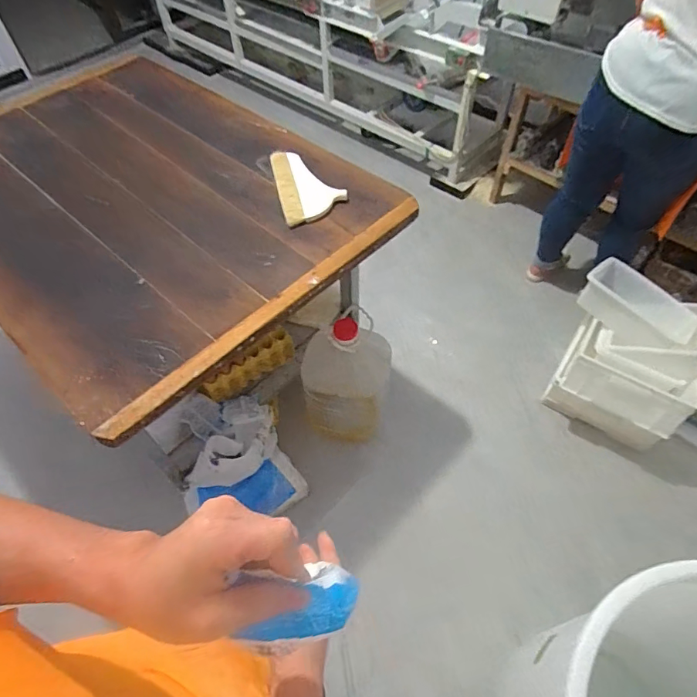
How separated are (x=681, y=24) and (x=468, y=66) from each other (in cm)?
95.5

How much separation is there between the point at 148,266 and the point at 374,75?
2.02 metres

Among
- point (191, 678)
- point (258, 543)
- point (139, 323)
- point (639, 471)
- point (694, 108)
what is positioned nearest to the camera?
point (258, 543)

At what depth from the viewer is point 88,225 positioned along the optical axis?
1.22 metres

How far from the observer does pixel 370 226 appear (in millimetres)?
1091

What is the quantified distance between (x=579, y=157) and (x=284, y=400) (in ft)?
4.50

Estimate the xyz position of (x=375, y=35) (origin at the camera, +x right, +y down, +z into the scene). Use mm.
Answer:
(124, -1497, 2279)

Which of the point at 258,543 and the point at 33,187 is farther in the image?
the point at 33,187

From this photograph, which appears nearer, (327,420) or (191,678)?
(191,678)

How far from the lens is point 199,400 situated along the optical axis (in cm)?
138.2

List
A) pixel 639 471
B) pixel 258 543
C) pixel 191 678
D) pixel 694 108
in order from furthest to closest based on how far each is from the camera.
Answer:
pixel 639 471 > pixel 694 108 > pixel 191 678 > pixel 258 543

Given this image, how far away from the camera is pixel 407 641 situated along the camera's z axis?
1306 mm

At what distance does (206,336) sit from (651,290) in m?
1.61

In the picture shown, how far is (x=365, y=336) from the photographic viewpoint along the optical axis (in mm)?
1336

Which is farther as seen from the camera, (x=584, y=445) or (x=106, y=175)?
(x=584, y=445)

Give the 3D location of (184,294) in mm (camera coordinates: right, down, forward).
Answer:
(-379, -119, 1042)

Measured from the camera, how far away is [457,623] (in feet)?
4.29

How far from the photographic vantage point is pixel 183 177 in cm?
124.1

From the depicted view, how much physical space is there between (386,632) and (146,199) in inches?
56.05

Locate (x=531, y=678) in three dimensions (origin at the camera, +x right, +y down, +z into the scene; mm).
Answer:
(474, 864, 1129)

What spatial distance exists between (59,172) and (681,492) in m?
2.15

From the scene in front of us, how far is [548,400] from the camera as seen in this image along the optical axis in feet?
5.49

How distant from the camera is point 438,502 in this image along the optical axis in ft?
4.91
